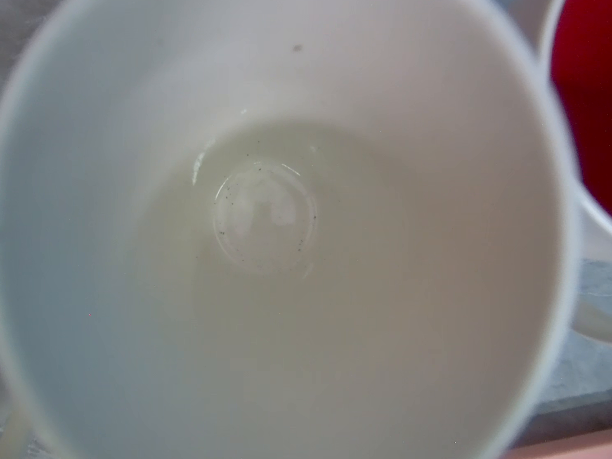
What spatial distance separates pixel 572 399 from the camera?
177 millimetres

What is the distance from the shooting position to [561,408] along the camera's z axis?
17.7 cm

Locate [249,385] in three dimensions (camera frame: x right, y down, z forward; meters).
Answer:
(-0.016, 0.041, 0.079)

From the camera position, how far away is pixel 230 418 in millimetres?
62

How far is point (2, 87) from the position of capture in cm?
13.1

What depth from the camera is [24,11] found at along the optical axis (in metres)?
0.131

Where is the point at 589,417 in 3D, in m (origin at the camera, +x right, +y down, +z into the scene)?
(0.146, 0.092, 0.179)

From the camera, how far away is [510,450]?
0.169 metres

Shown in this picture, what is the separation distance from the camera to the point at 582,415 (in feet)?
0.585

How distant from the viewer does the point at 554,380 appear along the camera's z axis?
0.176 m

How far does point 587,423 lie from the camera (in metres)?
0.179

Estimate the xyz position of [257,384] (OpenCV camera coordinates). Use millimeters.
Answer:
(-15, 41, 80)
